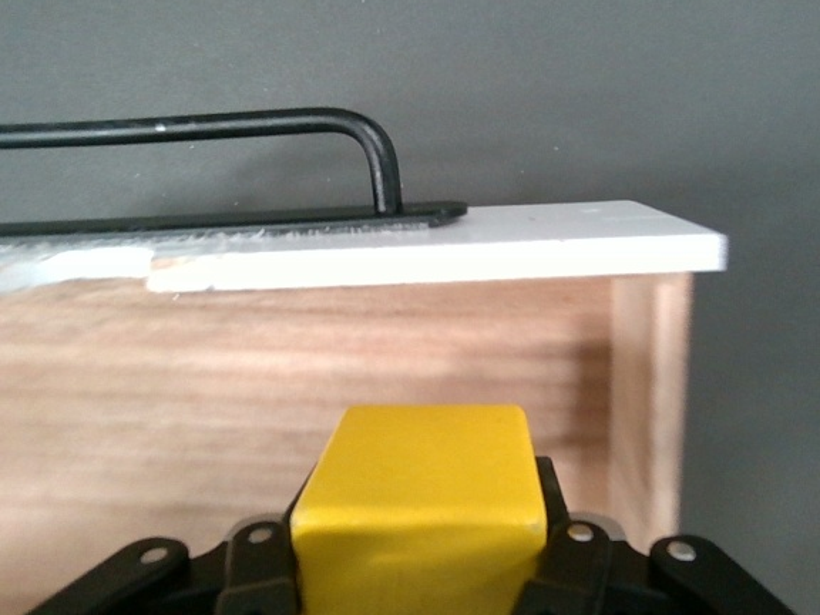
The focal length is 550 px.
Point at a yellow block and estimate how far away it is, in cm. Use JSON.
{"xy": [419, 520], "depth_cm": 10.3}
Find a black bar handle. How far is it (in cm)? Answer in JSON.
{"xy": [289, 121], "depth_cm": 15.9}
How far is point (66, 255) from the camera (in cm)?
14.9
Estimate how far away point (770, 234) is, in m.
0.318
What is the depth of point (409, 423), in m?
0.136
